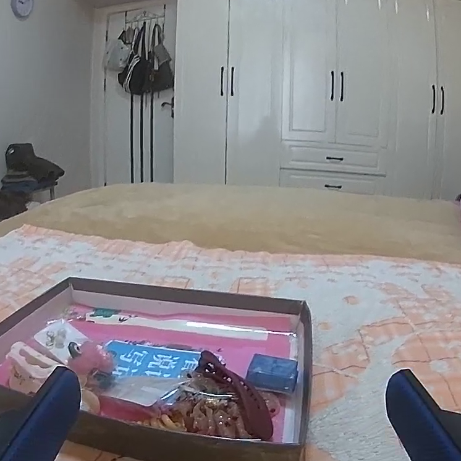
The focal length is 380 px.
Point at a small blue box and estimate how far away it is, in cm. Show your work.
Location: (269, 373)
Edge pixels: (248, 369), (296, 377)
Span in pixels = sqrt((296 - 248)**2 + (377 - 369)**2) = 49 px
True span ~ 4.1 cm
Distance from the camera = focal length * true span / span in pixels = 380 * 4.1 / 49 = 31.8 cm
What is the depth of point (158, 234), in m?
0.825
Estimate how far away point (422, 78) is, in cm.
230.3
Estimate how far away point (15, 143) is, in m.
2.226
